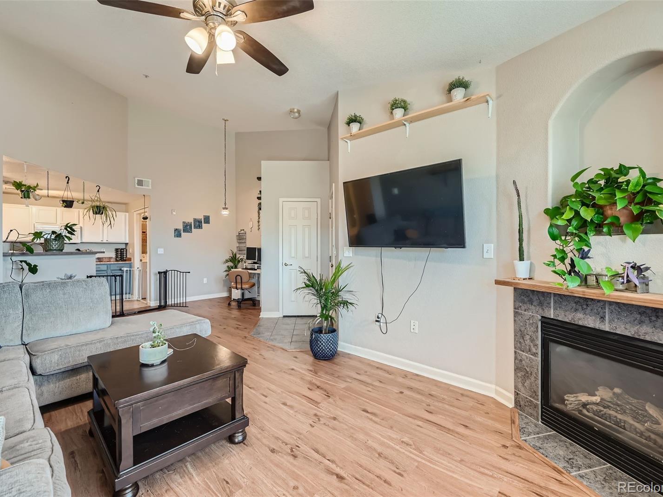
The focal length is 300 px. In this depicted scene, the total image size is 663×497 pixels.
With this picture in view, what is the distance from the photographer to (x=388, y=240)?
2791 mm

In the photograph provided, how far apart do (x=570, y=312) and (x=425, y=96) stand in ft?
7.10

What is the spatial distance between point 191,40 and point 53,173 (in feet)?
15.2

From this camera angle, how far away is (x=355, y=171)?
3261 millimetres

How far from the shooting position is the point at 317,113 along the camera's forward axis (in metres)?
4.49

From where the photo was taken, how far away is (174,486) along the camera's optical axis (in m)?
1.47

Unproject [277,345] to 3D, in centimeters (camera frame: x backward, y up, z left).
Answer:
(-355, -117, 65)

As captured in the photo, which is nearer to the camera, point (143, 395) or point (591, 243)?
point (143, 395)

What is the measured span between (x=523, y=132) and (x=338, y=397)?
8.13 ft

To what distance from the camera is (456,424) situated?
6.73 feet

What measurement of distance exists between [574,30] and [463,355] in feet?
8.27

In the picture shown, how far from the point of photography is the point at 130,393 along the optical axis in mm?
1386

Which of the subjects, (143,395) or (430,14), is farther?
(430,14)

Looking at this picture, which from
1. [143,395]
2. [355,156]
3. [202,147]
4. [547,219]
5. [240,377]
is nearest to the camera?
[143,395]

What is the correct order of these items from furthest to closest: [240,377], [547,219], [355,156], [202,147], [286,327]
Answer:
[202,147], [286,327], [355,156], [547,219], [240,377]

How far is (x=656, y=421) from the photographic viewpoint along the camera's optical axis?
1639 mm

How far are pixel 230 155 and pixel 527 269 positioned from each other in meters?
6.15

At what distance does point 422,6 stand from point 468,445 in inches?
117

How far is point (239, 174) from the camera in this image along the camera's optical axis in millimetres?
6673

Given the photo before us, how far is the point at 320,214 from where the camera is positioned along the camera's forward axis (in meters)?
5.01

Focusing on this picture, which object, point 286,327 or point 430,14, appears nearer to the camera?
point 430,14

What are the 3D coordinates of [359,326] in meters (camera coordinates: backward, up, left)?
(-3.27, -0.85, -0.29)

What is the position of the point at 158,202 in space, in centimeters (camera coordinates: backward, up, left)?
(-559, 88, 332)
